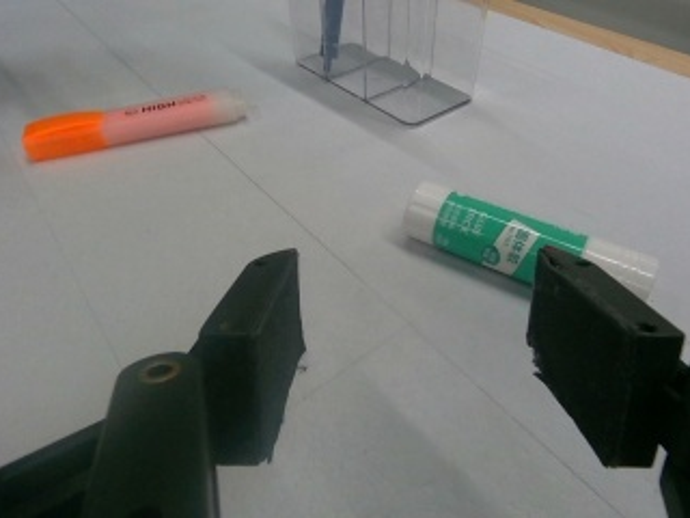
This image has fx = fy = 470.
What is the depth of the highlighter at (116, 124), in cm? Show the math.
Physical size ≈ 11.8 cm
Endpoints: (25, 142), (243, 101)
Apparent size = √((243 - 25)² + (142 - 101)²) = 222 px
Depth = focal length × physical size / apparent size = 470 × 11.8 / 222 = 25.0 cm
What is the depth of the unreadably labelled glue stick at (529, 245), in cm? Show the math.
Physical size ≈ 2.4 cm
Endpoints: (518, 279), (538, 220)
Apparent size = √((538 - 518)² + (279 - 220)²) = 62 px
Depth = focal length × physical size / apparent size = 470 × 2.4 / 62 = 18.2 cm
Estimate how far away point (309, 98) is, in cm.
30.9
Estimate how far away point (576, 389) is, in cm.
8.5
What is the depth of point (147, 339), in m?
0.175
